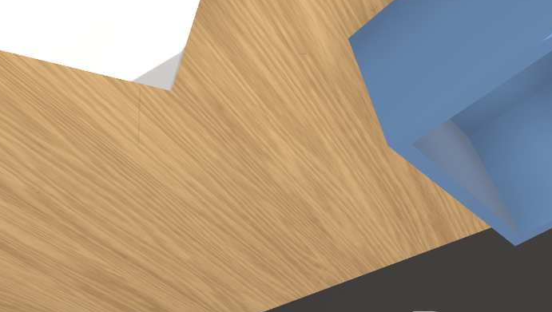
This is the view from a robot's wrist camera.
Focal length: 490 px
Looking through the camera, the bin @ (519, 128) is about 288 mm away.
The distance between the lens and the surface at (124, 162) is 300 mm.
The distance from the bin @ (519, 128) to the surface at (124, 162) is 236 mm.
The surface at (453, 80) is at a depth of 190 mm.
The actual distance between the surface at (90, 51) and the surface at (550, 7) is close to 167 mm.
As the crow flies, the surface at (522, 133) to the surface at (395, 140) is 130 mm.
The picture puts the surface at (25, 162) at a depth of 292 mm.
